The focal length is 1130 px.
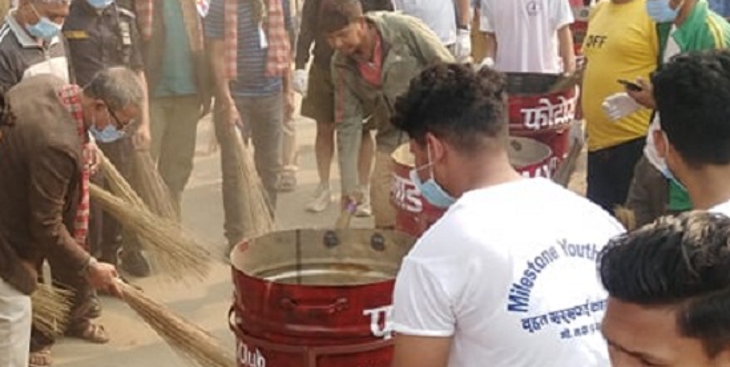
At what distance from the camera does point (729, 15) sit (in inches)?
326

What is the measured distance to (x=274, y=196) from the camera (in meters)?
7.51

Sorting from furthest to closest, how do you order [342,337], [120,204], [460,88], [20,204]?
[120,204]
[20,204]
[342,337]
[460,88]

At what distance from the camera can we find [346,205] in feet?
21.5

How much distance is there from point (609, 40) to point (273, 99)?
220 centimetres

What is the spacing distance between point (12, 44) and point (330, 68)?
73.3 inches

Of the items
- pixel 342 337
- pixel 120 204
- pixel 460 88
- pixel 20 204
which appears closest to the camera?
pixel 460 88

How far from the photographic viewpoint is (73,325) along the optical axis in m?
6.05

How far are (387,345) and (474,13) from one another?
18.8 ft

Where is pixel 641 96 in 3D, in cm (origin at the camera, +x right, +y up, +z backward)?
(124, 39, -538)

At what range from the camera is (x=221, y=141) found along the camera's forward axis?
6.95m

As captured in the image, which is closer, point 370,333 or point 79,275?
point 370,333

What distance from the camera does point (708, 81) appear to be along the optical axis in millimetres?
3000

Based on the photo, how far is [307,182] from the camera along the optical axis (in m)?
8.45

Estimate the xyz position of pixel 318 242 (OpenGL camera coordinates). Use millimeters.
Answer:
(-179, -225, -4307)

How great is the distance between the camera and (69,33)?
22.1 ft

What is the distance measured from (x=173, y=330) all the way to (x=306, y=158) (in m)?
4.52

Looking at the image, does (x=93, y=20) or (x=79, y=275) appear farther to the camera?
(x=93, y=20)

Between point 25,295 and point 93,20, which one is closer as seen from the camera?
point 25,295

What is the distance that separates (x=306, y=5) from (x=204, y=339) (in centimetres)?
341

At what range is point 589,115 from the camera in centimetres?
596

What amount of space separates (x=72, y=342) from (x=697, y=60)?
13.0 feet

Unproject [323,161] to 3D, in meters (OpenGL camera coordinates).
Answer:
(-0.27, 0.14, -7.30)
